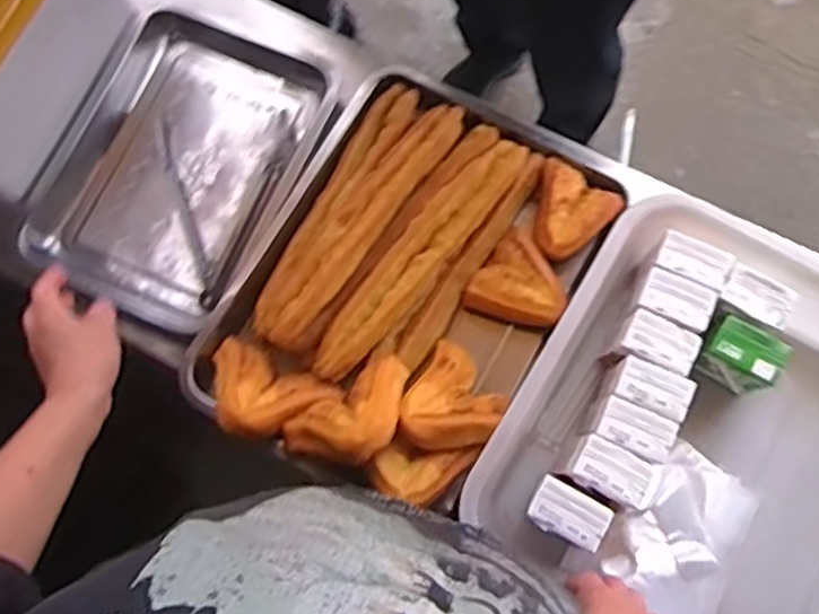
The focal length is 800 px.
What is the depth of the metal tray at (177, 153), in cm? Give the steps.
Edge pixels: (253, 42), (100, 293)
Actual size: about 33.4 cm
Size in pixels = sqrt((253 - 100)^2 + (293 - 42)^2) = 294 px
Distance from the camera = focal length * actual size / size in pixels = 800 * 33.4 / 294 = 90.9 cm
